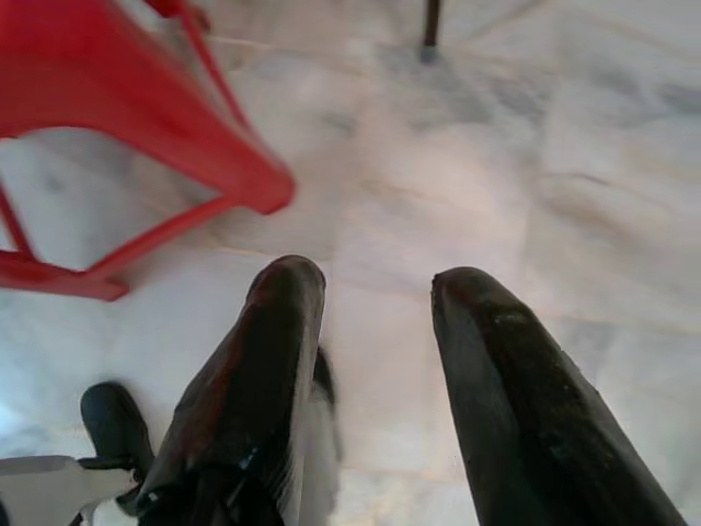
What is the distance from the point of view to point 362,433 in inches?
24.53

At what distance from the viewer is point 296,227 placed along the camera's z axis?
63.7 cm

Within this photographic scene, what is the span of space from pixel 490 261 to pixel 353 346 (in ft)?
0.760

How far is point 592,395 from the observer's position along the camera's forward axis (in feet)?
0.202

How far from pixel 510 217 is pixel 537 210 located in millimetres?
40

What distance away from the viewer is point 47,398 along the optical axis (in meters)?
0.632

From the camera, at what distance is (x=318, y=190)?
639 mm

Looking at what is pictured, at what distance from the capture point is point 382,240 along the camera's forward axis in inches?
25.03

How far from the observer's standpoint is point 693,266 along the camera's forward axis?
2.138 feet

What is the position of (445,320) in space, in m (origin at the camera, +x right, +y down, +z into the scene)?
(0.021, 0.014, 0.095)

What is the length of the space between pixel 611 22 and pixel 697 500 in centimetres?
74.7

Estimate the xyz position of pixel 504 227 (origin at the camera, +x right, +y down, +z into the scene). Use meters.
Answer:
(0.226, -0.043, 0.637)

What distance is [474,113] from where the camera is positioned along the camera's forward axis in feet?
2.114

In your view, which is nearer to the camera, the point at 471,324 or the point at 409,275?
the point at 471,324

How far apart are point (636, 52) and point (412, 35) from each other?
39.7 cm

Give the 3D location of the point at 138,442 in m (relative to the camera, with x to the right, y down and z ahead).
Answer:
(-0.289, 0.256, 0.610)

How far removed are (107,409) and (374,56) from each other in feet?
2.062

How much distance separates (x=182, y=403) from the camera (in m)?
0.065

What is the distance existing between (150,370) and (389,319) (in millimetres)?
349

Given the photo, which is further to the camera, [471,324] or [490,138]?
[490,138]

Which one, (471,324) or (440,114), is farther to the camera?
(440,114)
